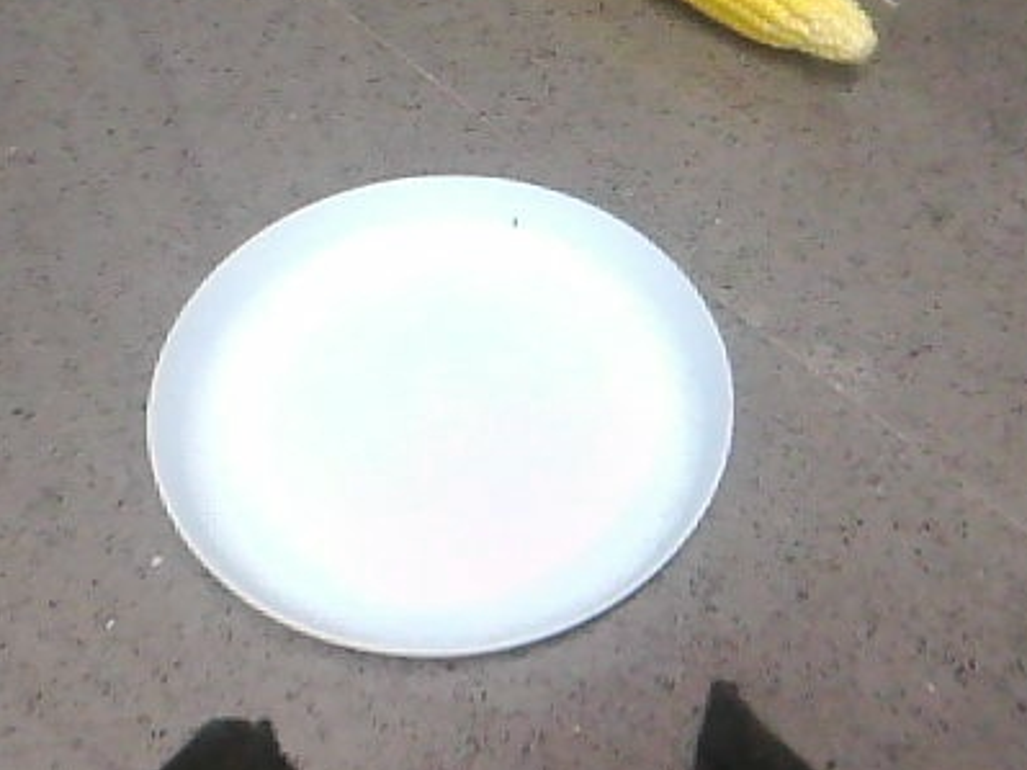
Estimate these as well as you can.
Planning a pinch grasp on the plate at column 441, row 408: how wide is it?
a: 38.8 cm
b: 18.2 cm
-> b: 18.2 cm
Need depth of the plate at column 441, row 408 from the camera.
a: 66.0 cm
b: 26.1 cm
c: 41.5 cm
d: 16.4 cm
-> c: 41.5 cm
